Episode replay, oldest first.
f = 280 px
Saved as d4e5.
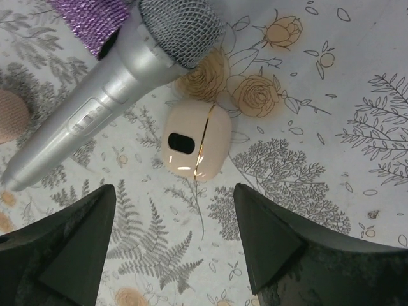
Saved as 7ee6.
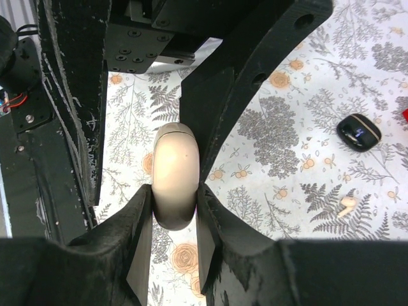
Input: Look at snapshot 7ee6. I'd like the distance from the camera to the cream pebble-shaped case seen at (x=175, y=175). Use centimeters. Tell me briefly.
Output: About 12.3 cm.
